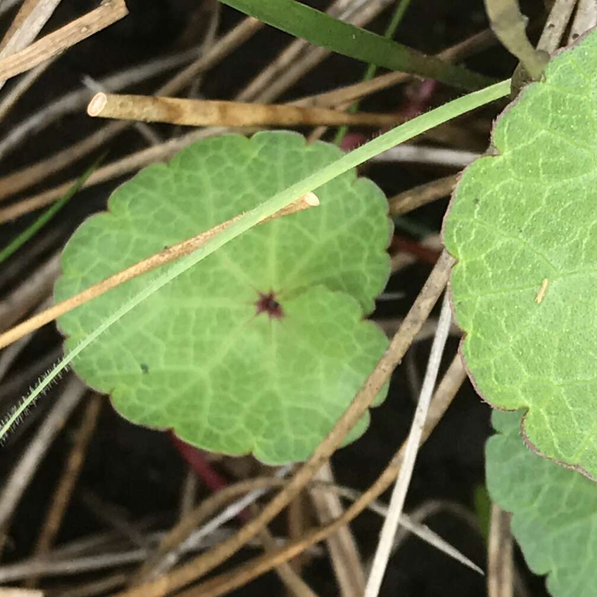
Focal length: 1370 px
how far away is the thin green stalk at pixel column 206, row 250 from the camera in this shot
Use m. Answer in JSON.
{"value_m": 0.104}
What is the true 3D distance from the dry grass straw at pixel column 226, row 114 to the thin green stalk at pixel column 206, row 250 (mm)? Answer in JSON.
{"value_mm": 23}
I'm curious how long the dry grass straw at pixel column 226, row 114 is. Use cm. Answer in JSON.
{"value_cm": 2.8}
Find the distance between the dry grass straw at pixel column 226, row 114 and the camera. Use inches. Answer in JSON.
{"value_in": 4.9}
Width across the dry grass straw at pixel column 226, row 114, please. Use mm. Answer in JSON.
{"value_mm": 2}
